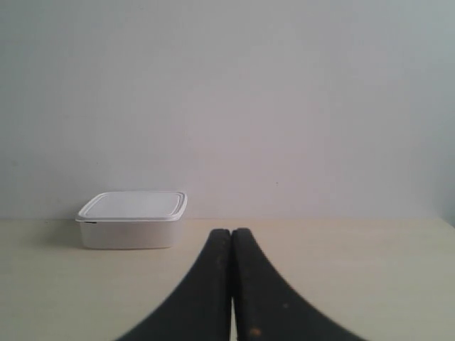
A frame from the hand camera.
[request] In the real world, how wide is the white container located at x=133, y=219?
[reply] Close to 6.6 inches.
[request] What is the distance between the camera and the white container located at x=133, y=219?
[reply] Its depth is about 22.4 inches.
